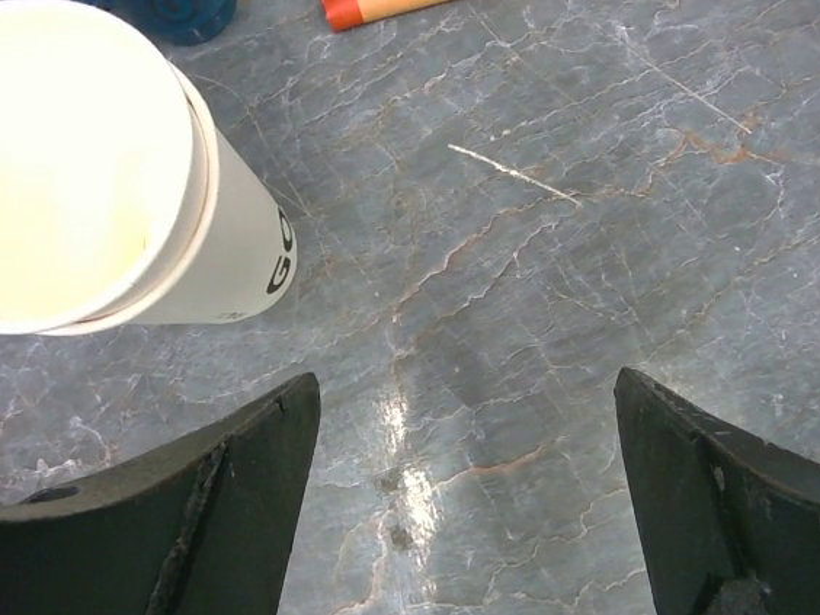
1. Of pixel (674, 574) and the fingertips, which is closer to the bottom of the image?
pixel (674, 574)
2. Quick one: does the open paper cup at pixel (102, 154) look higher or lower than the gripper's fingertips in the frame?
higher
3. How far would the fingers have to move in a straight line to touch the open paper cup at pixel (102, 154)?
11.2 centimetres
